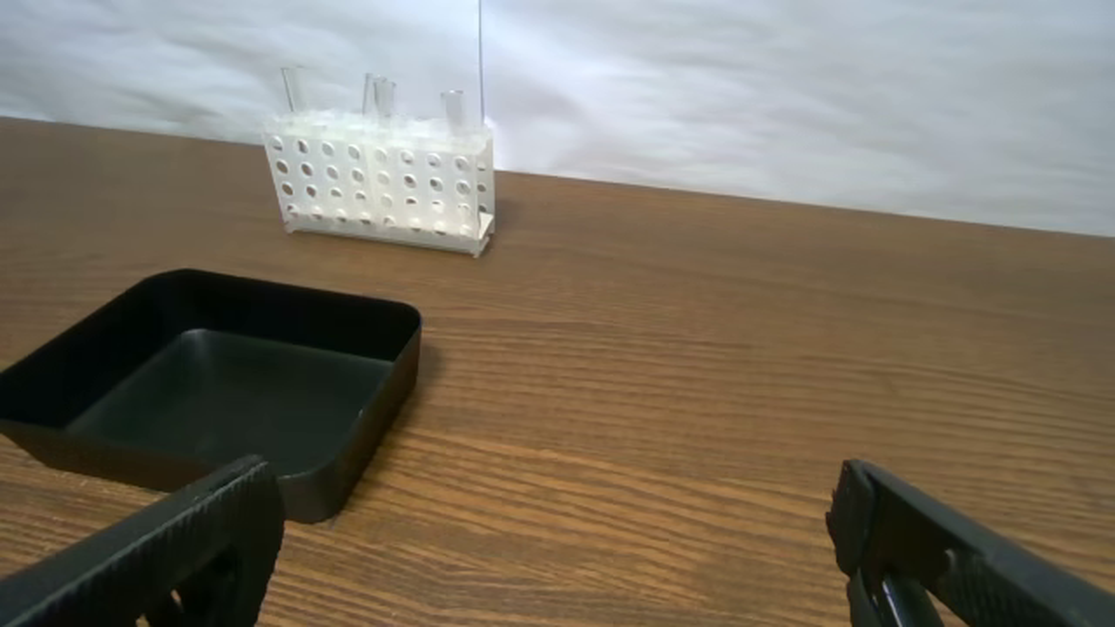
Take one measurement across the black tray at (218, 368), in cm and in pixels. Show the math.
Physical size ≈ 18.8 cm
Edge pixels: (24, 359), (392, 418)
Apparent size = √((392 - 24)² + (418 - 359)²) = 373 px
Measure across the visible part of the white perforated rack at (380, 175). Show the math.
Physical size ≈ 17.3 cm
Edge pixels: (266, 145), (492, 175)
Apparent size = √((492 - 266)² + (175 - 145)²) = 228 px
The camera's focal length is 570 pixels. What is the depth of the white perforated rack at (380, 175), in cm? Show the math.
Distance = focal length × physical size / apparent size = 570 × 17.3 / 228 = 43.2 cm
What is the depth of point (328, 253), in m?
0.470
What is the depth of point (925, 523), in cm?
7.5
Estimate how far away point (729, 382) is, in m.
0.359
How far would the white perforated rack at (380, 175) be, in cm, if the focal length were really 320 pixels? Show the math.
Distance = focal length × physical size / apparent size = 320 × 17.3 / 228 = 24.3 cm
